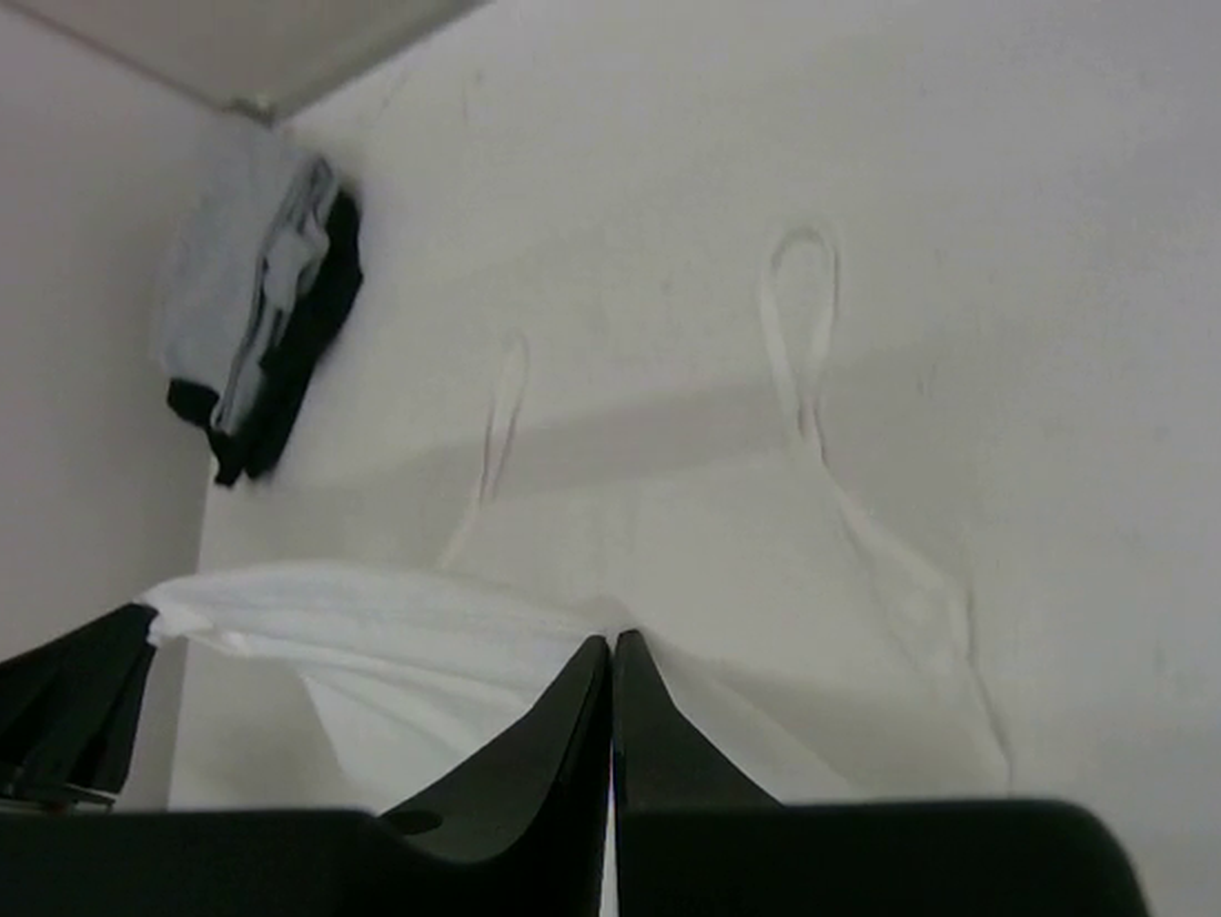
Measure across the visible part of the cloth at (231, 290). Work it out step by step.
True span ≈ 17.8 cm
Opposite edges: (194, 382), (291, 146)
Span in the image = √((291 - 194)² + (382 - 146)²) = 255 px
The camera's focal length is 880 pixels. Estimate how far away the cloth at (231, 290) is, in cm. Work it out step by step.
Distance = focal length × true span / span in the image = 880 × 17.8 / 255 = 61.4 cm
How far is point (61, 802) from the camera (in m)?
0.35
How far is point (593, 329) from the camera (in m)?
0.42
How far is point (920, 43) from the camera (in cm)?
32.3
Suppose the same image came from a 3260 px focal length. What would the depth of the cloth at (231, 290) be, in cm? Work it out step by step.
Distance = focal length × true span / span in the image = 3260 × 17.8 / 255 = 227.6 cm
